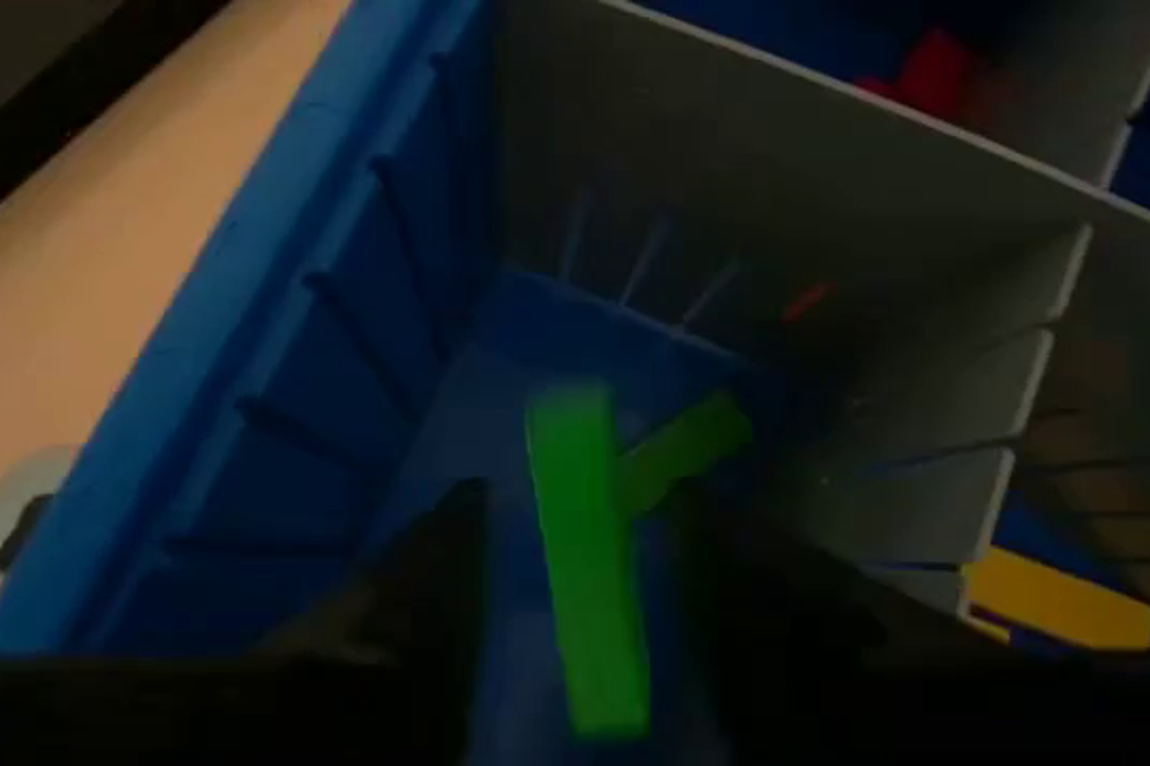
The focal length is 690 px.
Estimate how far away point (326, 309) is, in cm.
16.7
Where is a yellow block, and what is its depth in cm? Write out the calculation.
Location: (1046, 598)
Edges: (1046, 634), (1068, 576)
Span in the image = sqrt((1068 - 1046)^2 + (634 - 576)^2) = 62 px
Actual span ≈ 2.8 cm
Depth = focal length * actual span / span in the image = 690 * 2.8 / 62 = 31.2 cm
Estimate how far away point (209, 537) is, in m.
0.160
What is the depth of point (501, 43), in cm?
20.6
